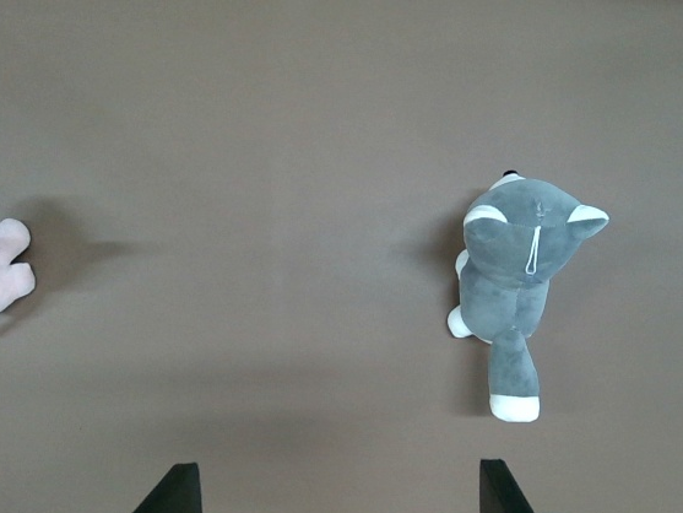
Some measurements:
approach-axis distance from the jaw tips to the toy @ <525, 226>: 30.4 centimetres
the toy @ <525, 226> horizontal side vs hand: Right
